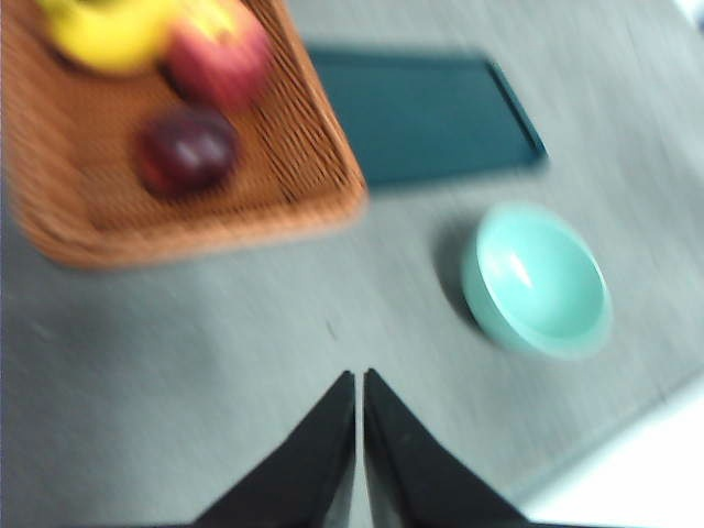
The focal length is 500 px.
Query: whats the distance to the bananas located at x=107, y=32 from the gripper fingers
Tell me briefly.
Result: The gap is 31 cm.
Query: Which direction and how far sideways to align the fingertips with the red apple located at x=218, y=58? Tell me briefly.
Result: My estimate is 9 cm left.
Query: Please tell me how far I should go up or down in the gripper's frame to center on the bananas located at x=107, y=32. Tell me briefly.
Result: Go 10 cm up.
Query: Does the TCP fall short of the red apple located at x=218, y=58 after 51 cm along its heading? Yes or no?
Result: no
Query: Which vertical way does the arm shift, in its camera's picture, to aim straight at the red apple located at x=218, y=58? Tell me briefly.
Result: Up, in the image.
